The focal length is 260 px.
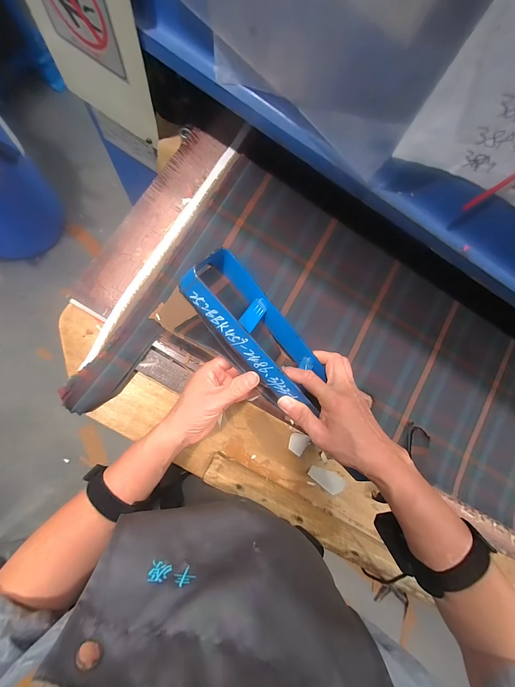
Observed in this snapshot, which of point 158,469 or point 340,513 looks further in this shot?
point 340,513

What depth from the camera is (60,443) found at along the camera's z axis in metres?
1.22

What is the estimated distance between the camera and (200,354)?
1.332 ft

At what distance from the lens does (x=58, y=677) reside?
143mm

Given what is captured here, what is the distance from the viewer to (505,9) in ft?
0.60

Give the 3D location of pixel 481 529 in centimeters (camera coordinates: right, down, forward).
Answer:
(39.7, 33.0, 46.2)

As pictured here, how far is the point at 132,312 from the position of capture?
39.1 cm

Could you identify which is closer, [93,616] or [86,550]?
[93,616]

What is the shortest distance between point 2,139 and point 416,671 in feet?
4.90

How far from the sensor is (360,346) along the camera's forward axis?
45.0cm

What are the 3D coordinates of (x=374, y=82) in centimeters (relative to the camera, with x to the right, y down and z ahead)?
(12.2, -27.2, 27.2)

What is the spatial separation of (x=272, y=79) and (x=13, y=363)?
1662 millimetres

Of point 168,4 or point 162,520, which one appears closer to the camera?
point 162,520

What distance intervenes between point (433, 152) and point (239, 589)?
46.9 cm

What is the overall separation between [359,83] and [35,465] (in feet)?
5.45

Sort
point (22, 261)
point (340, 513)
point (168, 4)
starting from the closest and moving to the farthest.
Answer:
1. point (168, 4)
2. point (340, 513)
3. point (22, 261)

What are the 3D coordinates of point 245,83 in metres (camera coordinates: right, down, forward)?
(-0.015, -0.330, 0.331)

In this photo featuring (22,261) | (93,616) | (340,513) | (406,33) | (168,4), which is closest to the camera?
(93,616)

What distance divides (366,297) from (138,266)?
0.38 meters

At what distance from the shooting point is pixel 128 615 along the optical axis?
0.18 metres

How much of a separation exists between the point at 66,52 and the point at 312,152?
440mm

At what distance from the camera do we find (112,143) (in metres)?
0.59

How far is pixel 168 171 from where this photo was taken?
17.04 inches
